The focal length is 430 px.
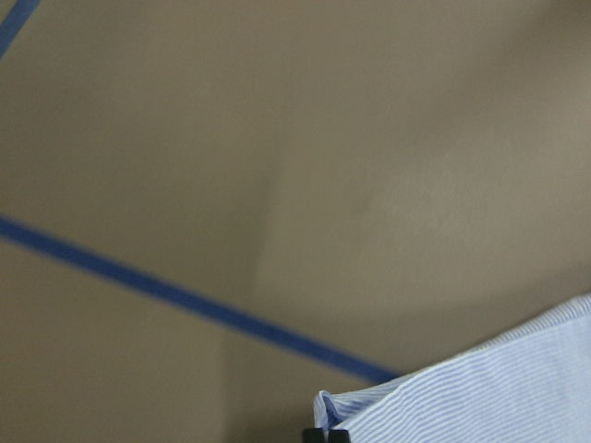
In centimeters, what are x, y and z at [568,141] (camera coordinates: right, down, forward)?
(19.6, -5.9, 30.8)

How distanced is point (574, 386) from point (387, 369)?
11.4cm

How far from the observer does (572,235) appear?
0.292 meters

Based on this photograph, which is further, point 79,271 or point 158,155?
point 158,155

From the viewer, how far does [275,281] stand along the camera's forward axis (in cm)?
23.9

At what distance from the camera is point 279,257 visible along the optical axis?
0.795 ft

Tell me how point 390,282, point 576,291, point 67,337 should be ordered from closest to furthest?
point 67,337 → point 390,282 → point 576,291

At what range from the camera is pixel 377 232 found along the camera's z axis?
0.852 feet

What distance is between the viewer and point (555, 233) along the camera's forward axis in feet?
0.948

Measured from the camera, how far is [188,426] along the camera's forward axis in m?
0.212

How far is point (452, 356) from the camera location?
0.252 meters

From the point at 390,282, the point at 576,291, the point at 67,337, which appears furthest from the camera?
the point at 576,291

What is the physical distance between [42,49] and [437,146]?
0.795 ft

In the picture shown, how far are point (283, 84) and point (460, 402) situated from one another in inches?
8.26

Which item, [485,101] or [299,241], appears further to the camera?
[485,101]

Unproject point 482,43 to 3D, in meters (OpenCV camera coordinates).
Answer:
(0.136, -0.131, 0.312)

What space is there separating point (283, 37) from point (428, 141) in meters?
0.116

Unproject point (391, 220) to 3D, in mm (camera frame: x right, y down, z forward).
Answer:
(59, -2, 264)

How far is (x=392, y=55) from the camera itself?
0.291 meters

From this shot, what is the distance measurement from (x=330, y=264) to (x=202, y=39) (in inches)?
6.16

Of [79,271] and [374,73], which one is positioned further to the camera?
[374,73]

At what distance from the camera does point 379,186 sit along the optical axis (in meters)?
0.267

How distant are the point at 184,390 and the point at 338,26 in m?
0.242
